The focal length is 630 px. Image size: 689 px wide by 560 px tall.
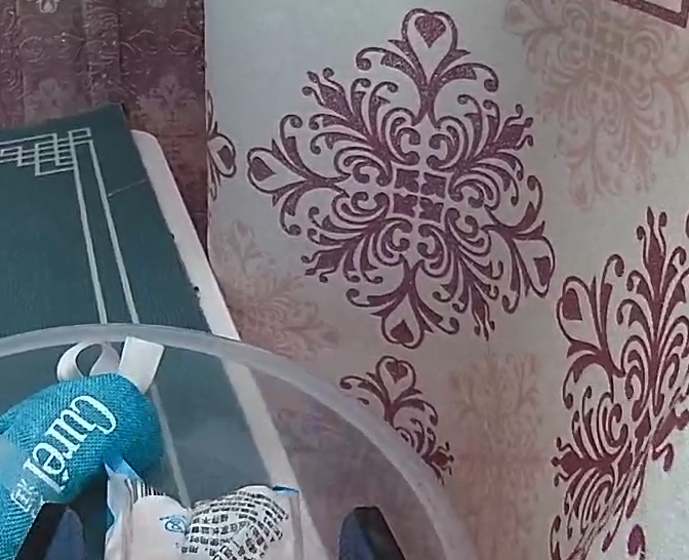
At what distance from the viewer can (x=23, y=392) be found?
0.205 m

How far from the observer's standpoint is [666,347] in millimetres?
142

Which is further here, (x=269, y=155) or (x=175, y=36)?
(x=175, y=36)

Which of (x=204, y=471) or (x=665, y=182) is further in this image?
(x=204, y=471)

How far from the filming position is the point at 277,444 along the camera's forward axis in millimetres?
222

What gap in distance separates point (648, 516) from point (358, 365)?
0.220m

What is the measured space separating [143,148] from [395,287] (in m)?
0.256

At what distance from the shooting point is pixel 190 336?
223mm

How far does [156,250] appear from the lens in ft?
1.073

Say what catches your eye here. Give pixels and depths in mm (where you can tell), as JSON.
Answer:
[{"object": "clear plastic bowl", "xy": [288, 377]}, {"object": "teal cloth pouch", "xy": [42, 480], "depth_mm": 157}, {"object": "patterned curtain", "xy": [514, 234], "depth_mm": 231}]

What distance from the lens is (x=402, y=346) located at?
0.294 metres

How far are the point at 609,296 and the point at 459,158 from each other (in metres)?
0.089

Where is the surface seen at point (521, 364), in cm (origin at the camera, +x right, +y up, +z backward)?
(6.7, -3.0, -23.1)

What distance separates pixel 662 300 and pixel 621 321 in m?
0.022

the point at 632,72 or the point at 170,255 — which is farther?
the point at 170,255

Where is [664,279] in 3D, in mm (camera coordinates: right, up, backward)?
(83, 2, -148)

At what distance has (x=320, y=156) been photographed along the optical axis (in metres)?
0.254

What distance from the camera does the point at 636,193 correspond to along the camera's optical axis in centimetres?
16.3
